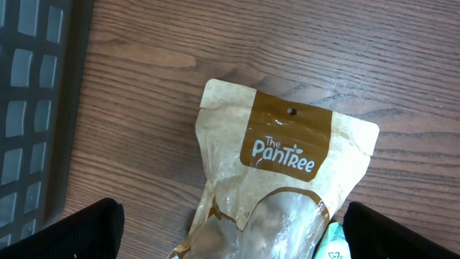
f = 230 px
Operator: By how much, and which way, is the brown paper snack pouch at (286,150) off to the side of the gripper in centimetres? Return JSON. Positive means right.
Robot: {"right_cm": 4.4}
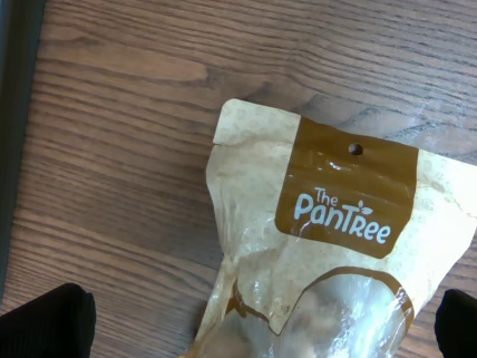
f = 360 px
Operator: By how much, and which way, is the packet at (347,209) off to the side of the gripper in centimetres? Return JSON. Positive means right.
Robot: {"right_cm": 4.4}
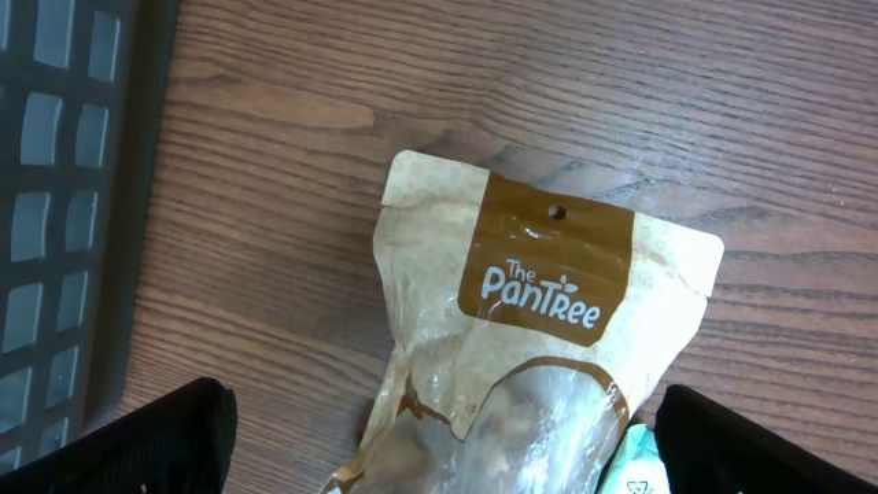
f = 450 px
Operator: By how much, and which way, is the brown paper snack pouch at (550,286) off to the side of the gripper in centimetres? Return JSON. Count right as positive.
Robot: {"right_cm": 4.6}
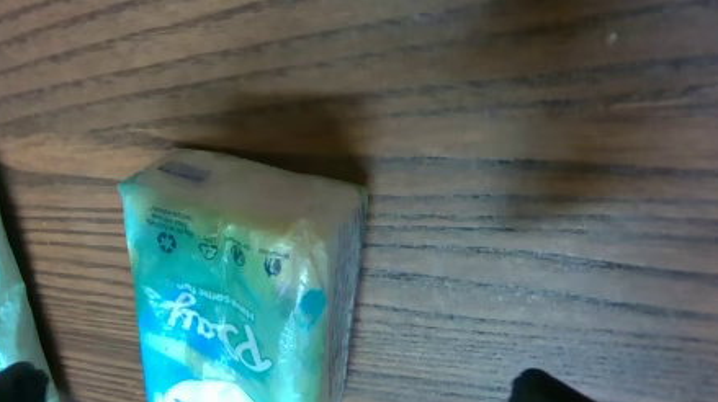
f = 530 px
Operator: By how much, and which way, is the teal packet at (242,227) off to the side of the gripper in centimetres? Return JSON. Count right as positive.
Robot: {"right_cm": -1.0}
